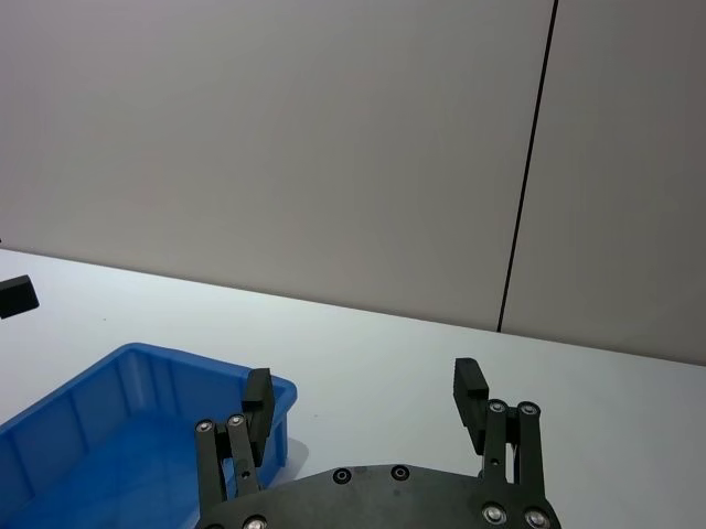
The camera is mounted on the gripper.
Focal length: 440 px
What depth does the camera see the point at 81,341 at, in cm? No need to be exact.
53 centimetres
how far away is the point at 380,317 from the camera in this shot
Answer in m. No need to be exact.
0.59 metres
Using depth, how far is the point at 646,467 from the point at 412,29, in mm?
482 millimetres
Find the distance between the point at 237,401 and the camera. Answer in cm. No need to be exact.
37 centimetres
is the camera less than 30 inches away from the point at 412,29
Yes
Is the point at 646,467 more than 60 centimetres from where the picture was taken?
No
